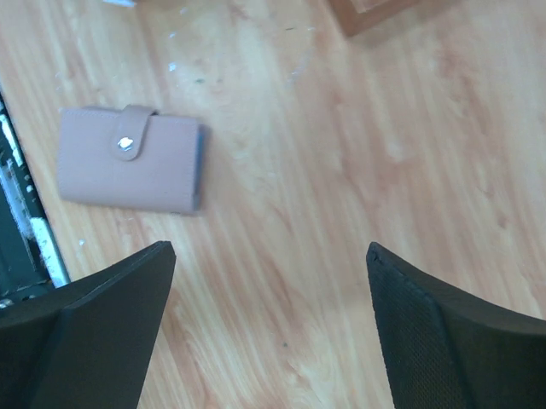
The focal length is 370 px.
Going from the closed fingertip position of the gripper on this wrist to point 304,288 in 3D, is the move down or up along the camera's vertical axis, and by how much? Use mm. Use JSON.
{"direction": "down", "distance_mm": 53}

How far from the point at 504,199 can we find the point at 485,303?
11.02 inches

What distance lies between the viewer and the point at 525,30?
313 mm

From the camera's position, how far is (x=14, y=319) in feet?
0.242

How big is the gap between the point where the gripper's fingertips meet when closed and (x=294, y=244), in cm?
16.6

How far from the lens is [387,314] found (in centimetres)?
11.6

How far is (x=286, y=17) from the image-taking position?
30.6 cm

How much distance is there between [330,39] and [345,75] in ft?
0.107

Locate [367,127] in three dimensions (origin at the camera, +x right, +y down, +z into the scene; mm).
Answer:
(81, -66, 312)

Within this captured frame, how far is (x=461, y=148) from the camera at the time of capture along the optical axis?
31.5cm

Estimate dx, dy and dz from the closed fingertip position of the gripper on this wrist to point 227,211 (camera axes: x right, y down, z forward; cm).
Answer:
(-3.5, -1.3, 16.1)

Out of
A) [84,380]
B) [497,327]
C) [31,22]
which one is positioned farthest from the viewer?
[31,22]

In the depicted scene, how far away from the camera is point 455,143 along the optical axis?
31.5 cm

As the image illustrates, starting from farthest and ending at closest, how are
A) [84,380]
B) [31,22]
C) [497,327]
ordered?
[31,22] > [84,380] > [497,327]

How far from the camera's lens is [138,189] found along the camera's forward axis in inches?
11.27

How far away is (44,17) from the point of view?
0.982 feet

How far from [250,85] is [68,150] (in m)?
0.152

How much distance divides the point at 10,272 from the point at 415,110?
1.204 feet

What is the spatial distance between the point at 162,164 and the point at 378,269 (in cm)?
20.6

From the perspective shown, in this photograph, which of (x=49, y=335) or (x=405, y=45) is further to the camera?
(x=405, y=45)

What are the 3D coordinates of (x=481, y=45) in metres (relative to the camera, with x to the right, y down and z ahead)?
(0.182, -0.139, 0.312)

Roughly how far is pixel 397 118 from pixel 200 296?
0.227 m

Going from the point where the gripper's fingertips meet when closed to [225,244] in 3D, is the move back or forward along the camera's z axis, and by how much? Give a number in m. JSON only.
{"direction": "forward", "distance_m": 0.162}

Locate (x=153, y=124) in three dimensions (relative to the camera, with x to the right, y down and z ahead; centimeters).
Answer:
(-9.2, -6.1, 28.3)

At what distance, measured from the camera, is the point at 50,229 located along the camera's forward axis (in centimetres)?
30.7

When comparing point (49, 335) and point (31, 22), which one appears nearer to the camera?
point (49, 335)
